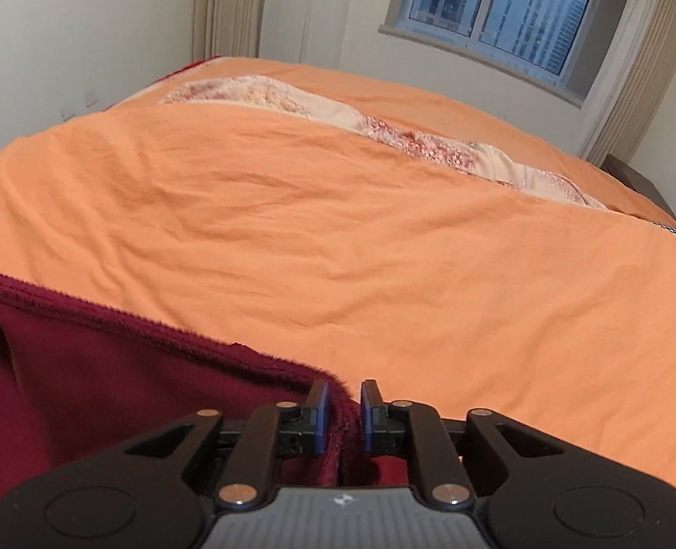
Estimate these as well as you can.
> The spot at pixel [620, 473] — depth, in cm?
4.7
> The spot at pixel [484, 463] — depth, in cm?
6.9
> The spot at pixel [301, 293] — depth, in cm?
34.7
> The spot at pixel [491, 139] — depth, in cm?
97.4
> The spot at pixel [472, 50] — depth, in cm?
200.5
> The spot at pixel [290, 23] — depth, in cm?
198.7
